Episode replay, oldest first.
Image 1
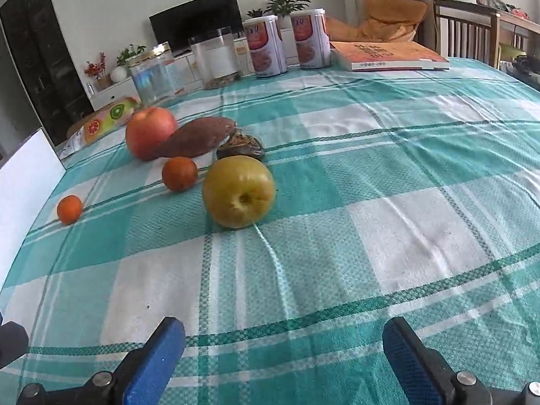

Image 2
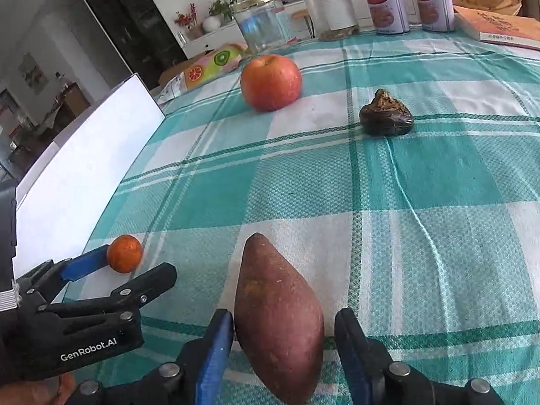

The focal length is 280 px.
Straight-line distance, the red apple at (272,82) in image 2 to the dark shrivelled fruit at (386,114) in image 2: 135 millimeters.
